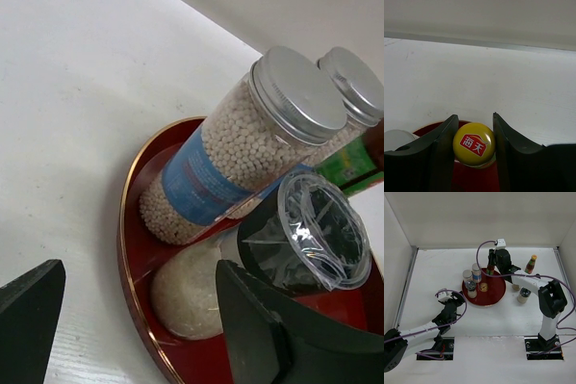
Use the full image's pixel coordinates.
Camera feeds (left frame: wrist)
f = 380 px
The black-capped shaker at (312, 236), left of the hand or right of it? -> right
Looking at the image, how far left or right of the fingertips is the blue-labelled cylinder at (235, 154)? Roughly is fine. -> right: 52 millimeters
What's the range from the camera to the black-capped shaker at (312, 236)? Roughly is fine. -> 167 millimeters
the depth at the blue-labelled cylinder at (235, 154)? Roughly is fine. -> 212 millimeters
